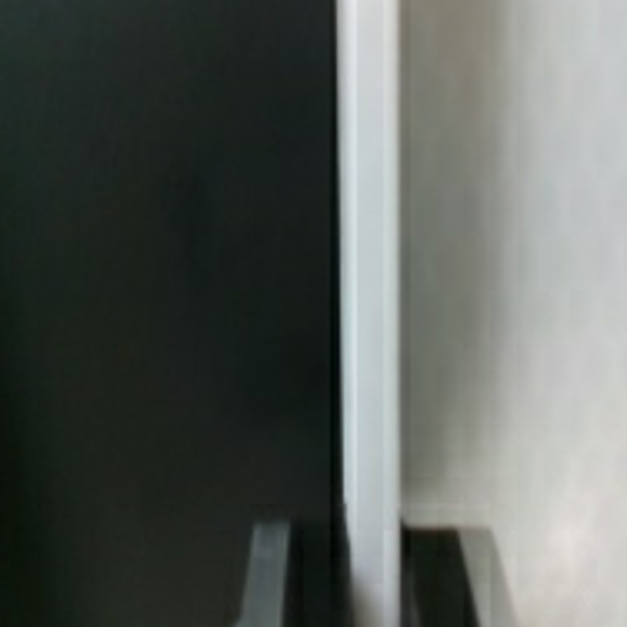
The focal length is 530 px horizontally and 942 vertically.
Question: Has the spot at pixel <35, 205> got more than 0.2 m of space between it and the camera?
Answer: No

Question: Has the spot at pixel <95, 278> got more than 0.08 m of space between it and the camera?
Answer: Yes

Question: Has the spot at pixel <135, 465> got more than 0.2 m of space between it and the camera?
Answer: No

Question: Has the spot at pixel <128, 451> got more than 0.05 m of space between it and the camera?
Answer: Yes

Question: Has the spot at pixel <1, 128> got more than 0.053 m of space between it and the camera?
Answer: Yes

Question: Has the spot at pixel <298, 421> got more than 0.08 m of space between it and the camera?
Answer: Yes

